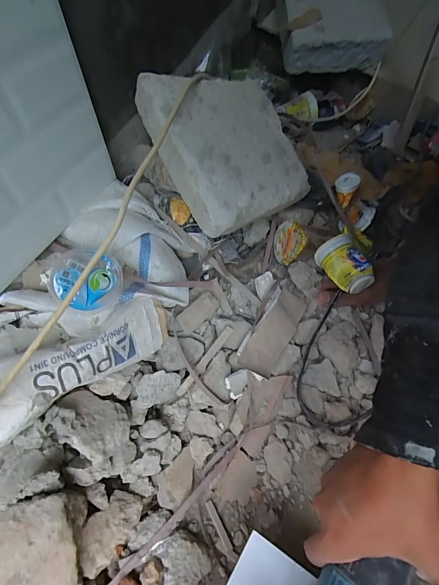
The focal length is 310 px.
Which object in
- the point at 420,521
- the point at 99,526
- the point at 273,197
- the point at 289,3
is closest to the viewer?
the point at 420,521

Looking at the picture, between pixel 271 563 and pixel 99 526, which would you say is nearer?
pixel 271 563

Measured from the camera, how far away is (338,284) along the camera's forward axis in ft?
1.655

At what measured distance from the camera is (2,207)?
0.346 m

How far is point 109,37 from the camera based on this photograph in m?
0.411

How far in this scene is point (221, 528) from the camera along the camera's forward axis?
41.2 centimetres

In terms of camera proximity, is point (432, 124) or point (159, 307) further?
point (432, 124)

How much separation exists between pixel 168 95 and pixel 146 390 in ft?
1.362

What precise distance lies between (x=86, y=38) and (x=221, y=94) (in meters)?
0.190

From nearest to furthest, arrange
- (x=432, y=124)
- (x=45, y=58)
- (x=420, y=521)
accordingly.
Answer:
(x=420, y=521), (x=45, y=58), (x=432, y=124)

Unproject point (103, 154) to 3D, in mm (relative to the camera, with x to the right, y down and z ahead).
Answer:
(-170, -203, 457)

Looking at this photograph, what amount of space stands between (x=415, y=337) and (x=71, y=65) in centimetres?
45.7

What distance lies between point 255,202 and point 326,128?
430 millimetres

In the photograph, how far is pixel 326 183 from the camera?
1.911 ft

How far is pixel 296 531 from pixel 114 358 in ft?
1.088

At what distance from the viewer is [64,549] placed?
0.326 m

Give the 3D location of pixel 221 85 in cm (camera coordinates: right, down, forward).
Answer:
(0.3, -32.3, 48.3)

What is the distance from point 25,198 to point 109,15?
255 mm

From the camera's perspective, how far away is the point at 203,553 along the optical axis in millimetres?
389

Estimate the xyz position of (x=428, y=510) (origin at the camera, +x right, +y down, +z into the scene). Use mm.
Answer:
(156, 163, 231)

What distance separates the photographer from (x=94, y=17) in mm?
375

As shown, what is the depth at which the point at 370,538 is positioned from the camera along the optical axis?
24.1 cm

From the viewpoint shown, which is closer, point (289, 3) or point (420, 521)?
point (420, 521)
